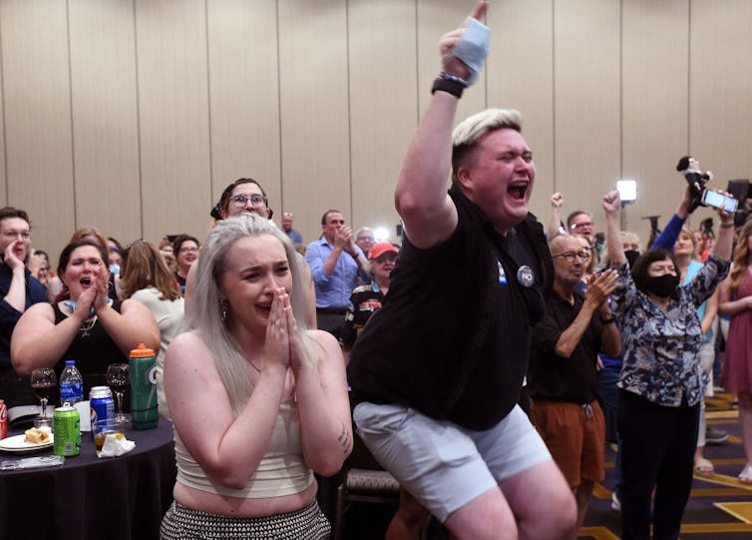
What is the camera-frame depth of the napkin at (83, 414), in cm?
226.4
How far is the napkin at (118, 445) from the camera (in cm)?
198.6
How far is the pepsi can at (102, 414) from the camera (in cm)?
214.1
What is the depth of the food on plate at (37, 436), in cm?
208.8
